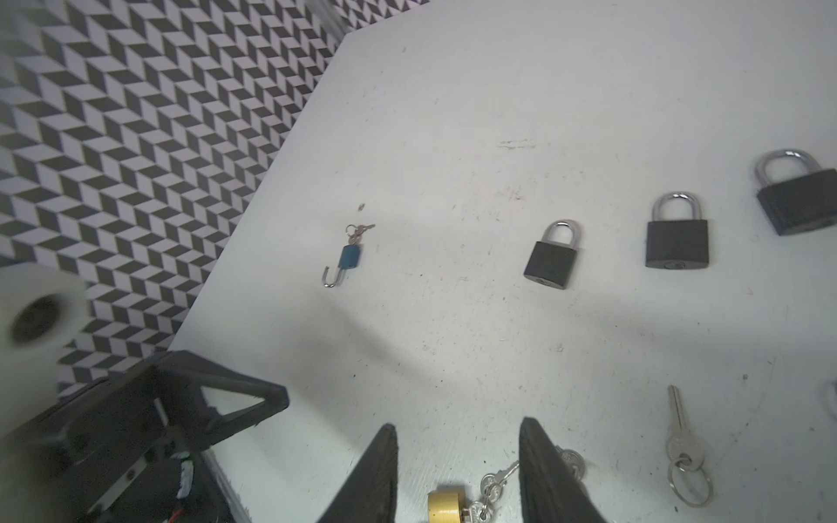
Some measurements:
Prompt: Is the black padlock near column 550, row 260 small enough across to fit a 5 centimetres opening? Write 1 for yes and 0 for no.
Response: 1

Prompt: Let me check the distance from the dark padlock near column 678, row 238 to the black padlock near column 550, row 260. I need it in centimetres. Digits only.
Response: 8

